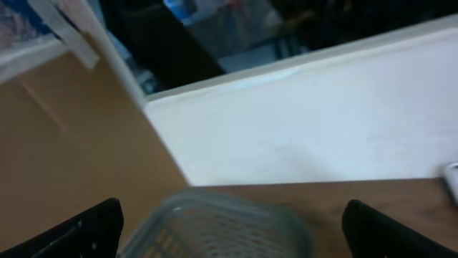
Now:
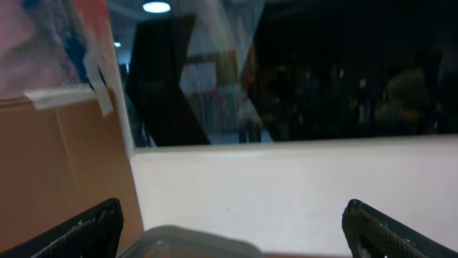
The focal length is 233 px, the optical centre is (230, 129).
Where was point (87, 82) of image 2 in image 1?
[49, 31]
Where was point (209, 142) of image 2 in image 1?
[225, 71]
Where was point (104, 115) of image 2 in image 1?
[89, 67]
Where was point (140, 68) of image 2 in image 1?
out of view
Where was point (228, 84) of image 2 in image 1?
out of view
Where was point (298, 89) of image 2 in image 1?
out of view
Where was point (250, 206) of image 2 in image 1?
[293, 137]
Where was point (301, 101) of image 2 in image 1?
out of view
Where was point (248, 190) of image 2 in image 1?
[287, 120]
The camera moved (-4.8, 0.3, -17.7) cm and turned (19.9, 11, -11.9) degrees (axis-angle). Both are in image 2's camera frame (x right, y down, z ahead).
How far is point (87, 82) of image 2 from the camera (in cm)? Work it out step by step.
Match in image 1: (49, 31)
Lens distortion: small
Corrected for the turn = (49, 31) rotated by (-19.9, -11, 11.9) degrees = (11, 68)
Parallax in x = 11 − 87 = -76 px
Pixels from centre = 11 − 230 = -219 px
Depth = (focal length × move right − pixels from centre × move ahead) / parallax = (233 × (-4.8) − (-219) × (-17.7)) / (-76) = (-1118.4 − 3876.3) / (-76) = -4994.7 / (-76) = 65.7 cm
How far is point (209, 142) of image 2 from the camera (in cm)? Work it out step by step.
Match in image 1: (225, 71)
Lens distortion: small
Corrected for the turn = (225, 71) rotated by (-19.9, -11, 11.9) degrees = (184, 148)
Parallax in x = 184 − 209 = -25 px
Pixels from centre = 184 − 230 = -46 px
Depth = (focal length × move right − pixels from centre × move ahead) / parallax = (233 × (-4.8) − (-46) × (-17.7)) / (-25) = (-1118.4 − 814.2) / (-25) = -1932.6 / (-25) = 77.3 cm
